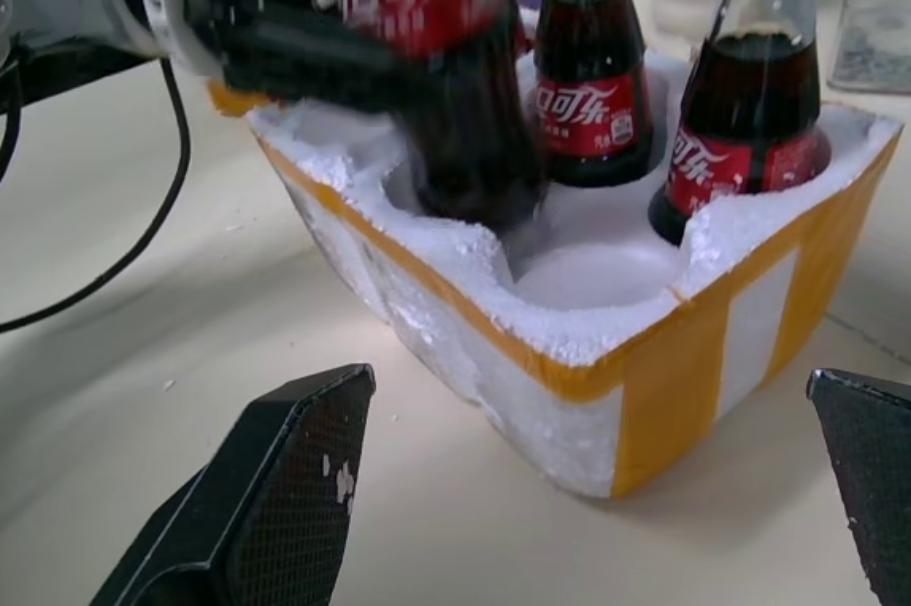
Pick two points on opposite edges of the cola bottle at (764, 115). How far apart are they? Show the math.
Actual size ~ 4.5 cm
Endpoints: (686, 92), (815, 131)
Apparent size = sqrt((815 - 686)**2 + (131 - 92)**2) = 135 px
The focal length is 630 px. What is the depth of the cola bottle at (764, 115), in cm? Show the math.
Distance = focal length * actual size / apparent size = 630 * 4.5 / 135 = 21.0 cm
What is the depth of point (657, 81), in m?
0.283
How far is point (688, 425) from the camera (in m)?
0.237
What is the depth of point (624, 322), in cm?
18.0
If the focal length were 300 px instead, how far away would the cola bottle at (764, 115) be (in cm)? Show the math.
Distance = focal length * actual size / apparent size = 300 * 4.5 / 135 = 10.0 cm
